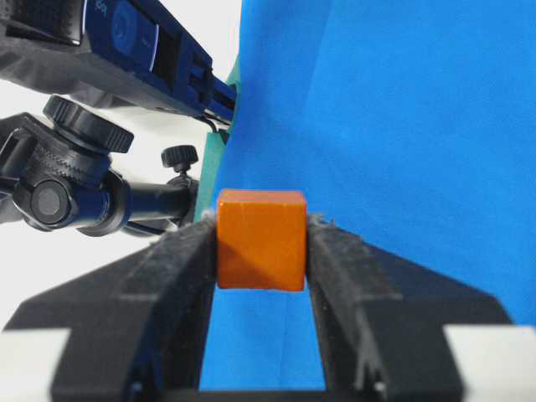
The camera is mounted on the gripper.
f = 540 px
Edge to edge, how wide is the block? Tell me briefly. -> The real width of the block is roughly 2.3cm.
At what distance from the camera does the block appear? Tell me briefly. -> The z-distance from the camera to the block is 14.2cm.
